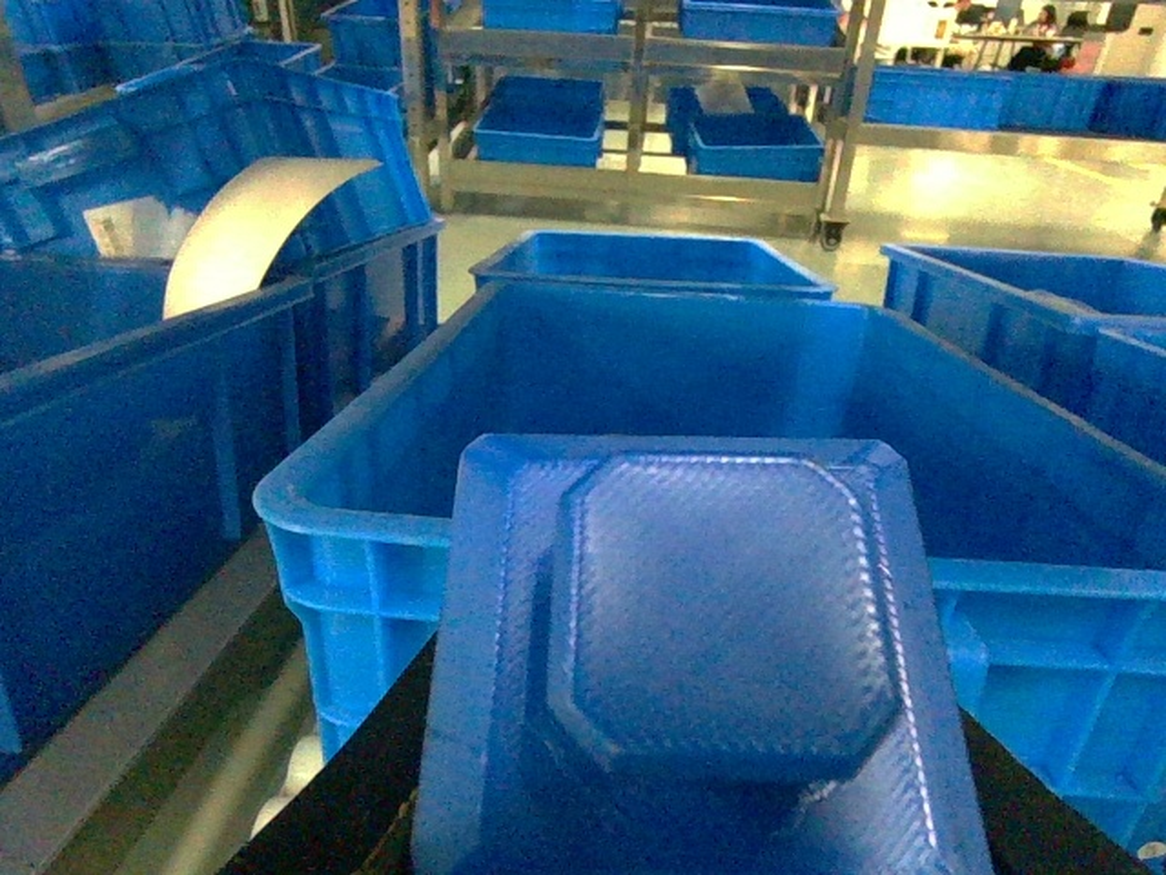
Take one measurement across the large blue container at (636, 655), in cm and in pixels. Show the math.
Actual span ≈ 4.4 cm
Opposite edges: (438, 655), (942, 655)
Span in pixels = 942 − 438 = 504 px
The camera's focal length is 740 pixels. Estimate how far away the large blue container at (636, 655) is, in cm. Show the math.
Distance from the camera = focal length × actual span / span in pixels = 740 × 4.4 / 504 = 6.5 cm
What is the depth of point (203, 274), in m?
0.526
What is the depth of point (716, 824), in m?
0.058
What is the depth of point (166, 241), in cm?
62.2
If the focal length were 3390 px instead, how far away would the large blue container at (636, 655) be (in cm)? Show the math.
Distance from the camera = focal length × actual span / span in pixels = 3390 × 4.4 / 504 = 29.6 cm
